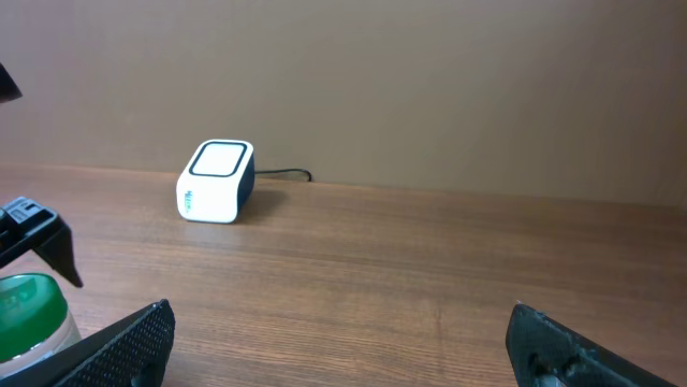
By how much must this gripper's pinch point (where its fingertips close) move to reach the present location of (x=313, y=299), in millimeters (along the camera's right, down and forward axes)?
(-28, 78, 273)

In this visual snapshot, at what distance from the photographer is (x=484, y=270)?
16.56 inches

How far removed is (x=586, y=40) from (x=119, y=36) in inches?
28.62

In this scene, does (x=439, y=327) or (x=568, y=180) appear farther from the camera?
(x=568, y=180)

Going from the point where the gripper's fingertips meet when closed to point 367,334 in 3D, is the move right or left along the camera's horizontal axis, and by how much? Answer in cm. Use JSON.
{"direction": "right", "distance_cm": 2.6}

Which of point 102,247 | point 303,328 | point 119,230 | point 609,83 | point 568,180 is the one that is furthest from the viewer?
point 568,180

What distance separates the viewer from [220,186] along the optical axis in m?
0.48

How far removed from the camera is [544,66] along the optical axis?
524 millimetres

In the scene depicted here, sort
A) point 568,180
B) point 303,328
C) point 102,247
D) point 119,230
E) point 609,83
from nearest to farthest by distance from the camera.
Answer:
point 303,328 → point 102,247 → point 119,230 → point 609,83 → point 568,180

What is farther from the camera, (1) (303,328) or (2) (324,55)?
(2) (324,55)

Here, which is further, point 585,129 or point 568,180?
point 568,180

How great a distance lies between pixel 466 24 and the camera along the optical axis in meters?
0.51

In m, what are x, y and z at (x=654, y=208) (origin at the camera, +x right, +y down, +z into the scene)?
(0.533, 0.027, 0.586)

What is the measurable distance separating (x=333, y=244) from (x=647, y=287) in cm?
37.3

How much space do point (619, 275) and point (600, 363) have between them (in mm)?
465

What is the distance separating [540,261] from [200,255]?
42.7 cm

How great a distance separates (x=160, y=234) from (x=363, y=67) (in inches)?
15.28

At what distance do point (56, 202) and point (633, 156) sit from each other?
3.066 feet

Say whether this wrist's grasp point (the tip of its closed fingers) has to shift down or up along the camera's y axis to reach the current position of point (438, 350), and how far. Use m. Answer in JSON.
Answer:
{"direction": "down", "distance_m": 0.108}

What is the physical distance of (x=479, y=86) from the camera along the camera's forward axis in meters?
0.55

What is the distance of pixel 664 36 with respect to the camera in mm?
492

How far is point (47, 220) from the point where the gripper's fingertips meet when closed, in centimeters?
22.8

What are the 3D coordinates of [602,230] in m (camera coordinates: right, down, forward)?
(0.389, 0.057, 0.511)

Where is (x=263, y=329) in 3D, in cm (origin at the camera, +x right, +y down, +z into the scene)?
(-7.3, 13.0, 32.8)

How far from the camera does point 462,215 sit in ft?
1.78

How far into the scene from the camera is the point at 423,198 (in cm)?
59.5

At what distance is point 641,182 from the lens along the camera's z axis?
584 mm
